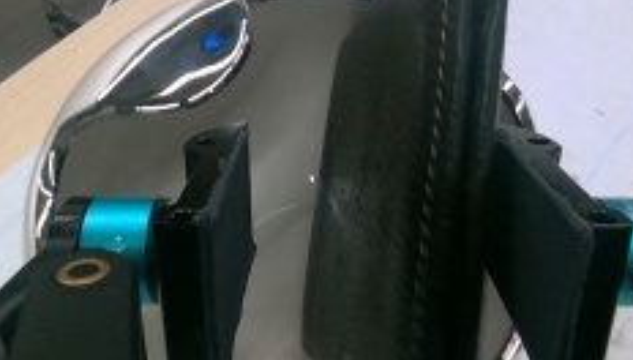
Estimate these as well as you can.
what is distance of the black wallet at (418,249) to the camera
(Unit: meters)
About 0.091 m from the camera.
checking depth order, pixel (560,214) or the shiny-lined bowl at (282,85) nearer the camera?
Pixel (560,214) is closest.
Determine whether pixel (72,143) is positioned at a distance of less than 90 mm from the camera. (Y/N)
N
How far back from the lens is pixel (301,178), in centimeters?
It's roughly 21.1 cm from the lens.
